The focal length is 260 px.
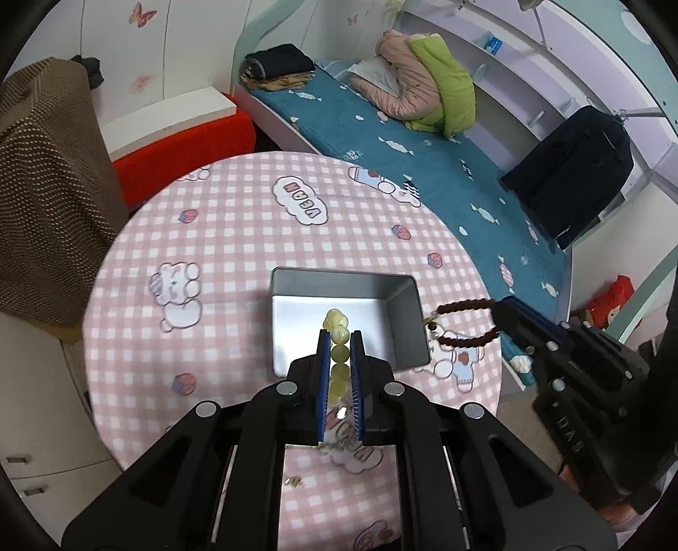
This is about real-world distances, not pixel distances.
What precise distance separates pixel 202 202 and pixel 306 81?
3.889 feet

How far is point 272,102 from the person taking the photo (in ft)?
3.10

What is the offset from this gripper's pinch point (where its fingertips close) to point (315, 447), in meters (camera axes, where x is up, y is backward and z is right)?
(-0.137, -0.083, -0.024)

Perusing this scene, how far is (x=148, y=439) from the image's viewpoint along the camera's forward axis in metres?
0.16

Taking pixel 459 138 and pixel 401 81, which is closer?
pixel 401 81

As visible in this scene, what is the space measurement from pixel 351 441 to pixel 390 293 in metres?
0.17

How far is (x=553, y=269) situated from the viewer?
1.05m

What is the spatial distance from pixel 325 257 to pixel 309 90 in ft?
3.88

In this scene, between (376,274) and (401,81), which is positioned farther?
(401,81)

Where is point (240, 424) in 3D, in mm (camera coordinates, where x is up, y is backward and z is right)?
(-44, -63, -29)

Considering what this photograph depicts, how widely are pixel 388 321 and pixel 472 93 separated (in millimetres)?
1469

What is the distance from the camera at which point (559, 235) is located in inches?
42.45

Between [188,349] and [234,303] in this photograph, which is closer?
[188,349]

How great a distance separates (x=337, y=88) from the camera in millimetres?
1176

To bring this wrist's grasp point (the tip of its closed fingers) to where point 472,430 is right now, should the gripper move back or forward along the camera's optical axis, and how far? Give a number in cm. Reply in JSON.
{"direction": "back", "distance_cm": 7.7}

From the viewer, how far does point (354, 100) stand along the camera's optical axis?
3.818ft

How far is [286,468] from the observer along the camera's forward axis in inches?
7.68

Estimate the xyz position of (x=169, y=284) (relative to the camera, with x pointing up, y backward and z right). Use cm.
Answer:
(-1.2, -24.1, -18.6)

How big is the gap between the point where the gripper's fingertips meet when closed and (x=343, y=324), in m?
0.02

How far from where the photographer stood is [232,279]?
0.27 m

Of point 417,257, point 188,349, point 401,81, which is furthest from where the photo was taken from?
point 401,81

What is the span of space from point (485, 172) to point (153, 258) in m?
1.57

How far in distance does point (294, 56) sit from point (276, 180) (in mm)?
1097

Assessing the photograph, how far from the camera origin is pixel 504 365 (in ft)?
2.34

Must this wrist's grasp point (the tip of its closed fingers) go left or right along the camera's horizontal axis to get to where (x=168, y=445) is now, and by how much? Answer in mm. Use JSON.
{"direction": "left", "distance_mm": 46}

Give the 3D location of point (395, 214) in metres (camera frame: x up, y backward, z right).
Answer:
(0.091, -0.396, 0.087)

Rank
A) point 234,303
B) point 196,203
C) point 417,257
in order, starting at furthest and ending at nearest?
point 417,257 → point 196,203 → point 234,303
